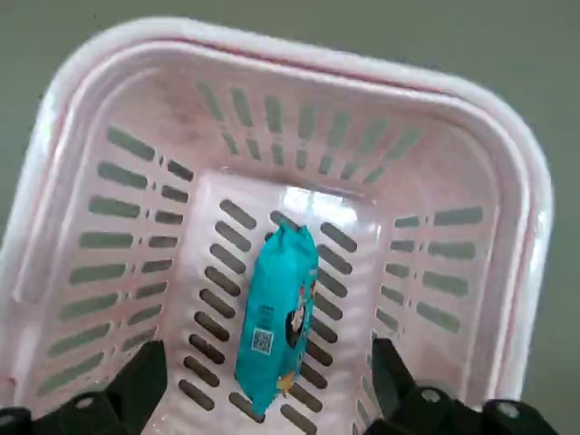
- If the camera panned right, would the small rectangular pink plastic basket at pixel x=186, y=135's distance from the centre of the view grow?
- yes
- Moving sideways, through which edge could the small rectangular pink plastic basket at pixel x=186, y=135 leave the frame after the shorter trip: left or right?
- left
